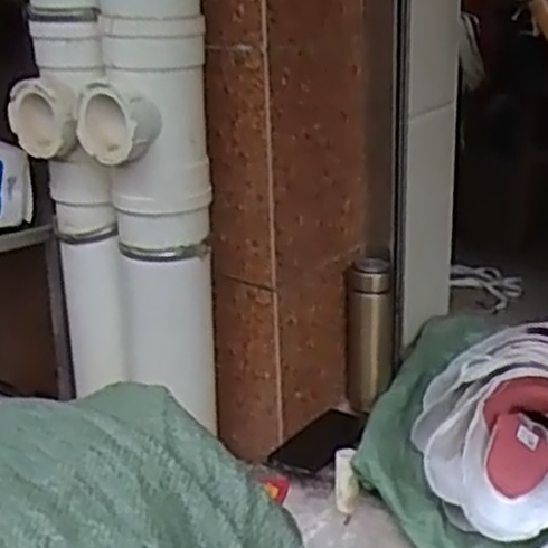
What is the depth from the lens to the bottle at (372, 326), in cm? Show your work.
Edge pixels: (369, 257), (369, 411)
Actual size across the view ≈ 23.1 cm
Size in the image = 411 - 257 = 154 px
Focal length ≈ 880 px
Distance = focal length × actual size / size in the image = 880 × 23.1 / 154 = 132.0 cm
